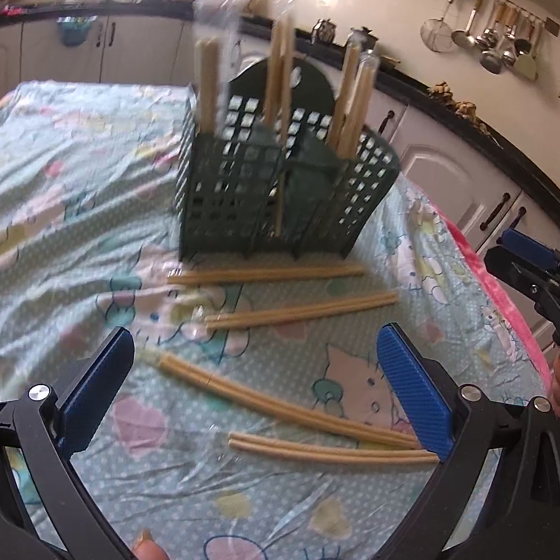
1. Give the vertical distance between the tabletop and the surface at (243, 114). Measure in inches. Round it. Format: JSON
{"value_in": 4}
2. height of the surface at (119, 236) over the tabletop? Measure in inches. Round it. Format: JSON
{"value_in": 0}
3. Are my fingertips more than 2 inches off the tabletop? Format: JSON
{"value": true}
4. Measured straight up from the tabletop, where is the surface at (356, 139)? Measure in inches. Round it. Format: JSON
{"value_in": 4}
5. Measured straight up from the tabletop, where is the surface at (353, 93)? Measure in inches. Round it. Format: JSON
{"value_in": 6}
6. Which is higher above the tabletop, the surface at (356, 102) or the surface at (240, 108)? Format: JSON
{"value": "surface at (356, 102)"}
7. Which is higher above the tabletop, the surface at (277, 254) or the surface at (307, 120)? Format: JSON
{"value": "surface at (307, 120)"}
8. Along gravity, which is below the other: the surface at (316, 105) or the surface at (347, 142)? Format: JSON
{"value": "surface at (347, 142)"}
